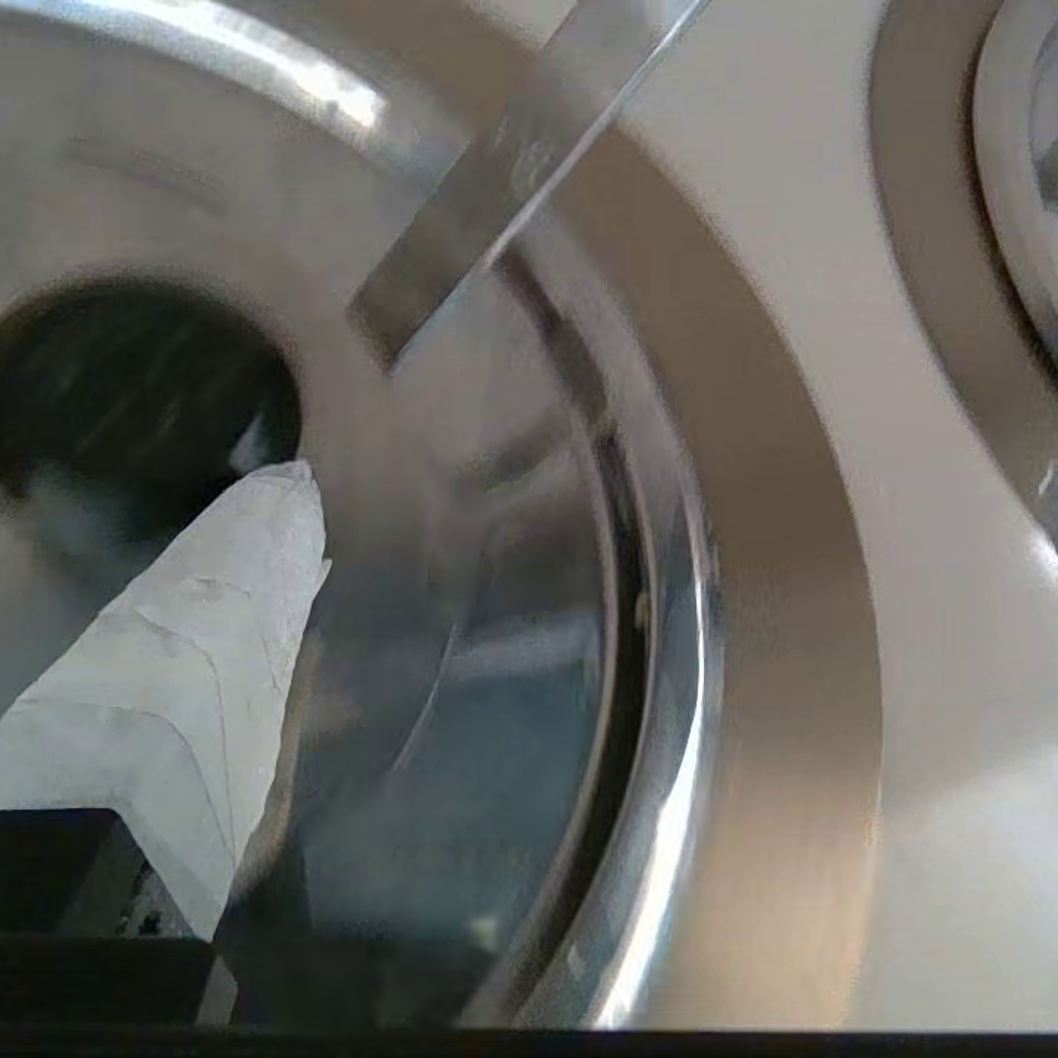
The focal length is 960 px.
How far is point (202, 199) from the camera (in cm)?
19.0
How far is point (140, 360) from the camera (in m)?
0.156
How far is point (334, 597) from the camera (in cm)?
16.9
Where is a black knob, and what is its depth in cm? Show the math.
Pixel: (118, 384)
Edge pixels: (2, 497), (243, 316)
Span in pixels = √((243 − 2)² + (497 − 316)²) = 301 px
Physical span ≈ 4.8 cm
Distance = focal length × physical span / span in pixels = 960 × 4.8 / 301 = 15.3 cm
